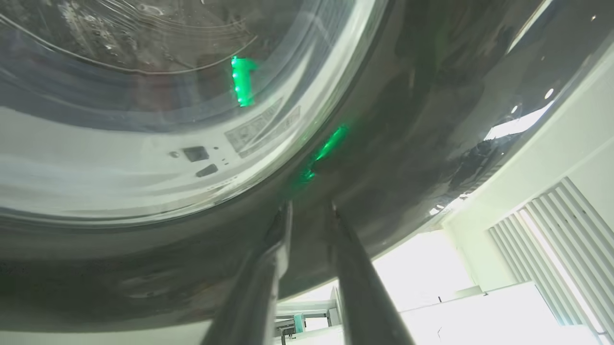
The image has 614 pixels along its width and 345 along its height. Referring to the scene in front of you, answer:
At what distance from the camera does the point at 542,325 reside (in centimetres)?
117.9

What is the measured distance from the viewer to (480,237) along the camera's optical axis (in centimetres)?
228.7

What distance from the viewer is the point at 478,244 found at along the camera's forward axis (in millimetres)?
2294

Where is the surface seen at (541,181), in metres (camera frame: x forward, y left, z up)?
(1.713, -1.789, -0.106)

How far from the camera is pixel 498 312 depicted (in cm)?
123.5

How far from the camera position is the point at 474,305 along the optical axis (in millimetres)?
1264

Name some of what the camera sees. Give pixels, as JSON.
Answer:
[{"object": "glass", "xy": [256, 143]}]

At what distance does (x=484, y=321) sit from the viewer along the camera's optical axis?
121.2 centimetres

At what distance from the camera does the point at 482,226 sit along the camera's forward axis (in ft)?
7.396

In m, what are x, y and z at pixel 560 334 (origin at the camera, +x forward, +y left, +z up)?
(1.150, -1.370, -0.904)

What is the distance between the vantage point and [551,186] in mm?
1684
